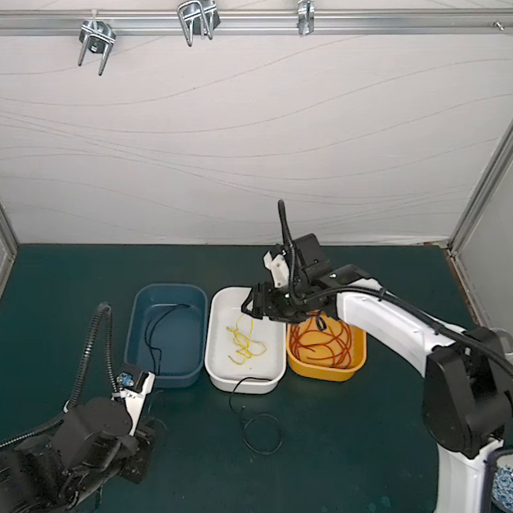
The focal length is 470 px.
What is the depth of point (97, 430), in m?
0.480
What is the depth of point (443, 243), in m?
1.288
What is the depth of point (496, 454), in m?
0.548
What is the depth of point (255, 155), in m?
1.053
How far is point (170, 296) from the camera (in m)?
1.051
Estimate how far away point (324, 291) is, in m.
0.686
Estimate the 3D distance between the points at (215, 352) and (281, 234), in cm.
35.1
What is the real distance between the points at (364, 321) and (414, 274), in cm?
67.4
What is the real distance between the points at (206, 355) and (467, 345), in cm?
51.2
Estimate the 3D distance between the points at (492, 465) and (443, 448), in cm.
6.6
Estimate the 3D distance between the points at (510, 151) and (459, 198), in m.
0.161
